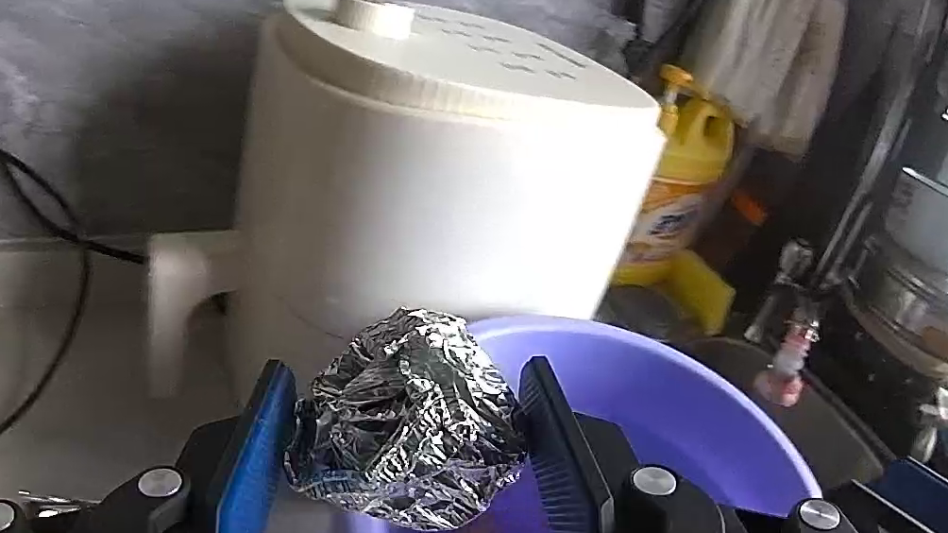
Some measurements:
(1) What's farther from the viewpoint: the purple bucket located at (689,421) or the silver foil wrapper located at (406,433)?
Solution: The purple bucket, by depth.
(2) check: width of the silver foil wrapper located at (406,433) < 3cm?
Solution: Nope.
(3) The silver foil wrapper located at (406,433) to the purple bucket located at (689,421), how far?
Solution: Looks like 7.9in.
